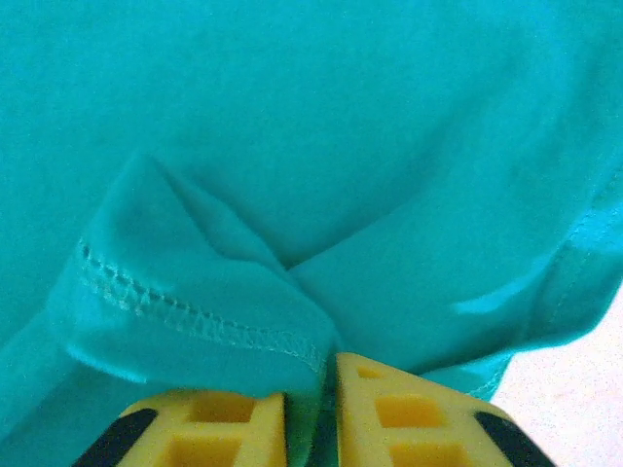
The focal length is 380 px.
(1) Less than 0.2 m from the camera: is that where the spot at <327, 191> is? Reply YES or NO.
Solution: YES.
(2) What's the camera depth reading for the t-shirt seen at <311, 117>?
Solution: 0.093 m.
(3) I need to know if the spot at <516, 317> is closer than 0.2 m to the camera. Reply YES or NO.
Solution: YES.
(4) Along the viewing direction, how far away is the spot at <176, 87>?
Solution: 0.086 m.
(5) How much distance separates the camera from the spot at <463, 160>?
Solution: 0.102 m.
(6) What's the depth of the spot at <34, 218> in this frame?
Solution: 0.085 m.
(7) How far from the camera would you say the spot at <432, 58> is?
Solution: 0.097 m.
